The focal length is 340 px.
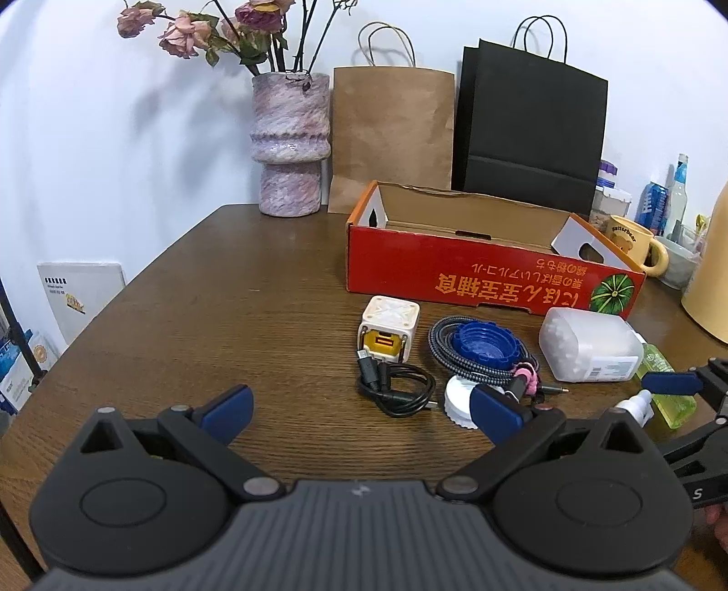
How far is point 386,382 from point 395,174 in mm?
415

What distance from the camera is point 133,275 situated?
738 millimetres

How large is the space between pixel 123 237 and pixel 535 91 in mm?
933

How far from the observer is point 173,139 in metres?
0.568

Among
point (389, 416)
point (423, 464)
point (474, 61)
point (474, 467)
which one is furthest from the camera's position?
point (474, 61)

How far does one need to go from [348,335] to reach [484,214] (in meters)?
0.338

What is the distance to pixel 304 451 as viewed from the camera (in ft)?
0.603

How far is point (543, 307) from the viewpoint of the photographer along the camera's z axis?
0.317 m

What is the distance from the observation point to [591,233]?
1.311 ft

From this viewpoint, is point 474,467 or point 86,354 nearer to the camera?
point 474,467

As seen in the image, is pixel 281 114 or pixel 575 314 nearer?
pixel 575 314

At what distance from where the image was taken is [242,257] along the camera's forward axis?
409 mm

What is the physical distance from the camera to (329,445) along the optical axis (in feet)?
0.621

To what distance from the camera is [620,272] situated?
0.915 ft

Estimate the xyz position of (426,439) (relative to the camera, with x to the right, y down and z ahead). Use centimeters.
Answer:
(4.0, 8.4, 19.5)

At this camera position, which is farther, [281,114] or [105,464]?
[281,114]

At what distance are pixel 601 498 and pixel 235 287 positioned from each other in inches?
13.92

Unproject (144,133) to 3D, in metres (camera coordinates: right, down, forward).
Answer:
(-0.473, -0.369, 0.556)

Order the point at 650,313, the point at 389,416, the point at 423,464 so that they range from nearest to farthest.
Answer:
the point at 423,464 → the point at 389,416 → the point at 650,313

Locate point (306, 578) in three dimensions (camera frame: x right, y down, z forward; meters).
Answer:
(-0.008, 0.039, 0.036)

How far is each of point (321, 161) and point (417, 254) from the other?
32.7 centimetres

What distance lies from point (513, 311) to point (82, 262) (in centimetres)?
103.5

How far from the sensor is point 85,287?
2.442 ft
